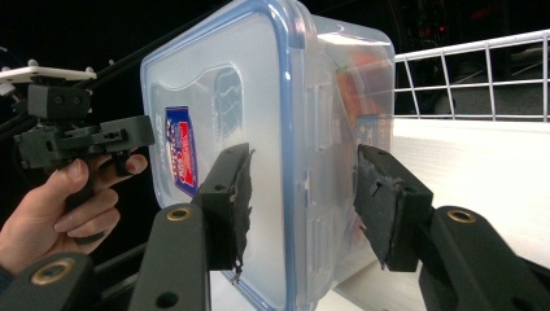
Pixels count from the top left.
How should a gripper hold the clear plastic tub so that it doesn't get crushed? Gently, by its firm edges
Can you tell how far the surface at x=177, y=134 is from the camera in mm? The depth is 202 mm.
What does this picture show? A black gripper's jaws are around a clear plastic tub with a blue-edged lid, while a hand holds another black gripper device at the left and a white wire rack stands at the right.
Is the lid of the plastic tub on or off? The lid is on the tub.
Taking 180 mm as the threshold, is the surface at x=328, y=214 beyond it from the camera? True or false? False.
The surface at x=328, y=214 from the surface at x=177, y=134, distance in mm? 140 mm
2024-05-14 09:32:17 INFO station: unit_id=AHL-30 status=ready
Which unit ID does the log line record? AHL-30
Which has more distance from the camera: the container at x=222, y=84 or the surface at x=46, y=86? The surface at x=46, y=86, by depth.
